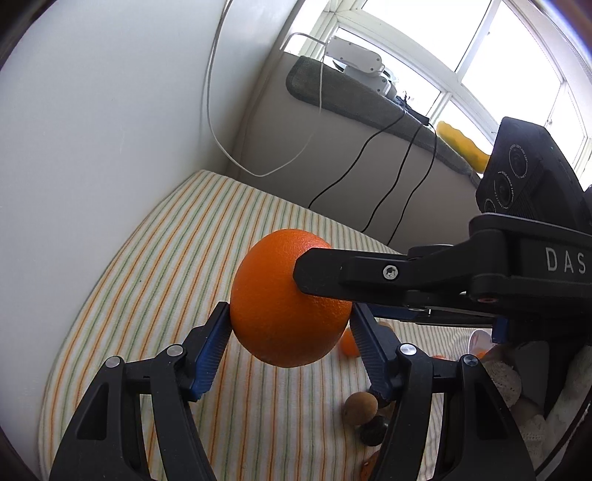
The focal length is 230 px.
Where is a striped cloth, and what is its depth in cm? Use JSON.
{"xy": [266, 421], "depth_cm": 11.3}
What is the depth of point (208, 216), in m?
0.22
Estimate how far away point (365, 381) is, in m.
0.16
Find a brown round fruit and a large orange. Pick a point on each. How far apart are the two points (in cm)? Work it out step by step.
Brown round fruit: at (360, 406), depth ~ 12.8 cm
Large orange: at (288, 328), depth ~ 8.7 cm
Offset across the image ~ 9.8 cm
Depth offset = 12.8 - 8.7 = 4.1 cm
Total distance = sqrt(offset across the image**2 + depth offset**2) = sqrt(9.8**2 + 4.1**2) = 10.6 cm
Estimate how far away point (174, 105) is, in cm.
14.2
